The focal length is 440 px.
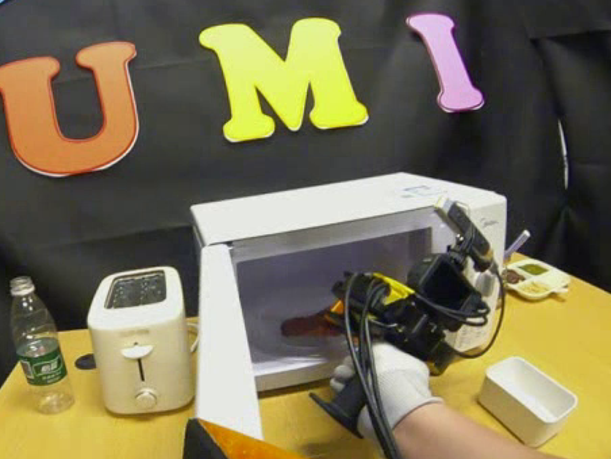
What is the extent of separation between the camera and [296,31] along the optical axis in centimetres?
90.0

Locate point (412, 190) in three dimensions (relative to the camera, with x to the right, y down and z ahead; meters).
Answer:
(0.165, -0.062, 0.630)

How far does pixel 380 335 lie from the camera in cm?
35.8

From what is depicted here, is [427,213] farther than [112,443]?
Yes

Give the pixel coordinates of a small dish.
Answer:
[537, 276]

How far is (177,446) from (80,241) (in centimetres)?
50.9

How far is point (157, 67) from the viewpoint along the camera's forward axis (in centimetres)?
78.2

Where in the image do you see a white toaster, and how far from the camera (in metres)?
(142, 343), 0.447 metres

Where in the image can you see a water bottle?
(38,366)

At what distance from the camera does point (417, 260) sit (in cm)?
58.9

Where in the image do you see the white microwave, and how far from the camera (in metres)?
[376,214], 0.512 metres

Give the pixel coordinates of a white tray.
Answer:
(529, 397)

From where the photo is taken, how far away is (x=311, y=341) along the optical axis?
58.1cm

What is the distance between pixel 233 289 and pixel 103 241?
0.550m

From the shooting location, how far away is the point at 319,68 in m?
0.929

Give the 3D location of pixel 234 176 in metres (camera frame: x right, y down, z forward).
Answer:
(-0.143, -0.122, 0.877)

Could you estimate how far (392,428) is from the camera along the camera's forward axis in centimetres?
28.2

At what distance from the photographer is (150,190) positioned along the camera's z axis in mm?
798

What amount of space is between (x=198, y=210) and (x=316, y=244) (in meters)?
0.233

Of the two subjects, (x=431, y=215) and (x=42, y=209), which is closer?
(x=431, y=215)

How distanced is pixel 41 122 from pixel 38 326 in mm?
486

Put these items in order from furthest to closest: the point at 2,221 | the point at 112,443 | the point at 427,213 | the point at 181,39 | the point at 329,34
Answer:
the point at 329,34 > the point at 181,39 > the point at 2,221 > the point at 427,213 > the point at 112,443
